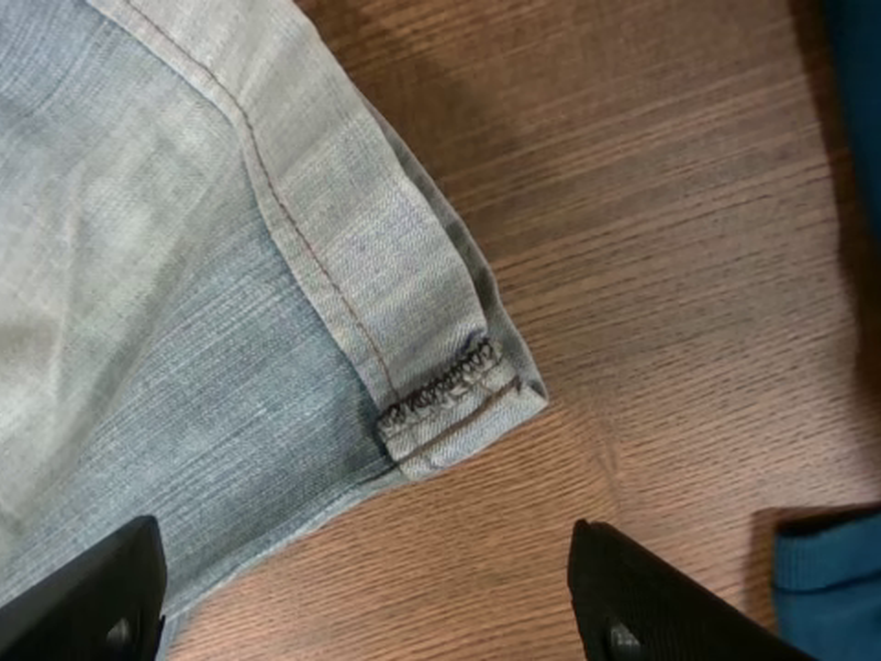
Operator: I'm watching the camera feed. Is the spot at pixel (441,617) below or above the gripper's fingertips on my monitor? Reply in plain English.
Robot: The spot at pixel (441,617) appears below the gripper's fingertips in the picture.
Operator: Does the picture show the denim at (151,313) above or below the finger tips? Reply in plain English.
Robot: The denim at (151,313) appears above the finger tips in the picture.
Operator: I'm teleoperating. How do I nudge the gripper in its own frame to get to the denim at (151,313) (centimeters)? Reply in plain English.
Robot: Approximately 6.6 cm to the left, 0.4 cm up and 8.5 cm forward.
